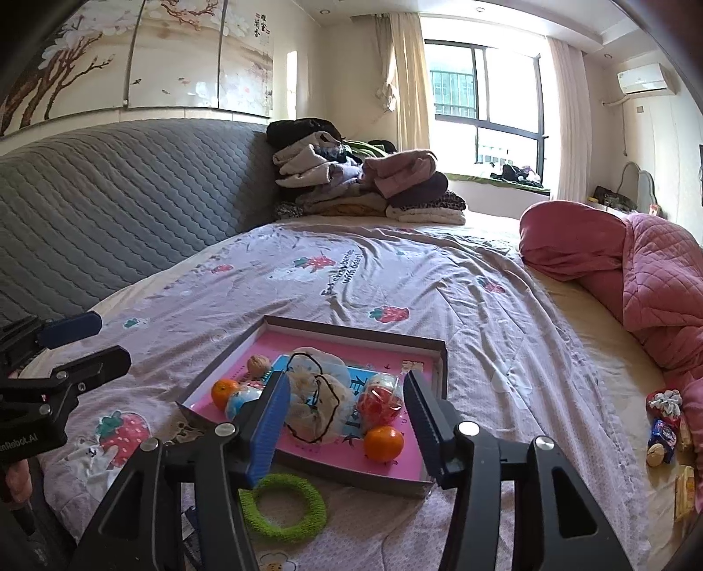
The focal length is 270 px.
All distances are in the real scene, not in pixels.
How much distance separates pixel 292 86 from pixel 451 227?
1883 millimetres

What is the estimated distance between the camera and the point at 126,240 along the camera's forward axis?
0.618 m

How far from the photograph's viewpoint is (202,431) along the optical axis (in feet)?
0.886

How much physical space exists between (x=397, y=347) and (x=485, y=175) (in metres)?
2.895

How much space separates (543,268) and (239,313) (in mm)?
821

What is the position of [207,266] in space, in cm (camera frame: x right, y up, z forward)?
(-42.5, 12.4, 72.5)

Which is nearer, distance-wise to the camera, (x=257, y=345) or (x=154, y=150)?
(x=257, y=345)

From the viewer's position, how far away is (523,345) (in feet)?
1.280

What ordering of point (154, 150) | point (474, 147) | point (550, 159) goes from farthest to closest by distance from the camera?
1. point (474, 147)
2. point (550, 159)
3. point (154, 150)

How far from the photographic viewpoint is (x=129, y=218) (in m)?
0.617

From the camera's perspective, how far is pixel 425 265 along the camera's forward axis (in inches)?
26.61

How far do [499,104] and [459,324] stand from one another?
3.554 metres

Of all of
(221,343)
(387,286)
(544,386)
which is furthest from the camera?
(387,286)

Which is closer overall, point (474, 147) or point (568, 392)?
point (568, 392)

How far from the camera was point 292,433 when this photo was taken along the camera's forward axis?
269 millimetres

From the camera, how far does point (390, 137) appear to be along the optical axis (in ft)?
7.601

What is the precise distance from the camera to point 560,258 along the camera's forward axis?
23.41 inches

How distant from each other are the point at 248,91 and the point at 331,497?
199.1 cm

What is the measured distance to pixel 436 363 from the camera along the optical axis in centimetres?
36.8

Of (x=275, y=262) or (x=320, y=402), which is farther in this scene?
(x=275, y=262)

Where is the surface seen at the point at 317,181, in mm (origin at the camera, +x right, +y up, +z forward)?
(-159, 630, 1237)

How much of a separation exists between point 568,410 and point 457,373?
177 millimetres

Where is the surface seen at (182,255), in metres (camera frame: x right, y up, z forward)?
(-0.619, 0.193, 0.855)
